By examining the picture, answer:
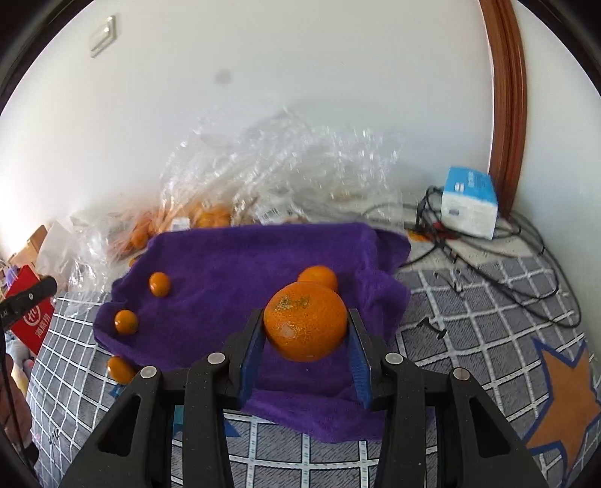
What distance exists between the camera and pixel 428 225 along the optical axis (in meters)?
0.287

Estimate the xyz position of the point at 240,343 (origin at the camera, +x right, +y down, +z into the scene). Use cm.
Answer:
(-2.5, 3.5, 8.4)

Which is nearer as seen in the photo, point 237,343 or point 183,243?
point 237,343

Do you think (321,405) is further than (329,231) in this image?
No

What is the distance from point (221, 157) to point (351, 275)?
28.8 cm

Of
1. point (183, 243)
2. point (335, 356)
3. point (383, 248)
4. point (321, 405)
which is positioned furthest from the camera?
point (183, 243)

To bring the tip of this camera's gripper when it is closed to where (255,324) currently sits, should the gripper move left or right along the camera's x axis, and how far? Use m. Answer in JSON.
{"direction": "left", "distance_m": 0.023}

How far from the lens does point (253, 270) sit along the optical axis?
0.283 m

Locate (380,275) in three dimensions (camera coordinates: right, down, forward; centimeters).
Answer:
(6.6, 1.8, 19.5)

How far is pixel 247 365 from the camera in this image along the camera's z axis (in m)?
0.074

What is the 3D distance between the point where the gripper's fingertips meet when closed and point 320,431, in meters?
0.090

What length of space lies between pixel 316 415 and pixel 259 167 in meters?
0.347

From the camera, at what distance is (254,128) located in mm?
340

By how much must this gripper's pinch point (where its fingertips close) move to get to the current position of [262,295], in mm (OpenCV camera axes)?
(-48, 7, 120)

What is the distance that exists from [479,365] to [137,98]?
2.176 feet

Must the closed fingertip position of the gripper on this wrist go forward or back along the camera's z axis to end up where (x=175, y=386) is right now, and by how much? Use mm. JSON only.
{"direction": "back", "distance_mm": 68}

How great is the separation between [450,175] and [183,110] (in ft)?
1.612

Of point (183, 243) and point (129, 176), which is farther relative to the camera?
point (129, 176)

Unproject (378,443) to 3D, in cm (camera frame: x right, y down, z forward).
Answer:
(5.4, 13.9, 12.2)

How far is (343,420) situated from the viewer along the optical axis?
0.122 m

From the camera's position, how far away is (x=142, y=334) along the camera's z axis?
0.221 m

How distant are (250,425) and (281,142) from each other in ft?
1.215

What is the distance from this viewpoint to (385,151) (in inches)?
12.01

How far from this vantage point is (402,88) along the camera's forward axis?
11.61 inches

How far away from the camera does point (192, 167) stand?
355mm

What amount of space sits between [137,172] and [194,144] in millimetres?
232

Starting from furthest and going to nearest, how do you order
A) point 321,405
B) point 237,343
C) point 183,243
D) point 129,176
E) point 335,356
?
point 129,176
point 183,243
point 335,356
point 321,405
point 237,343
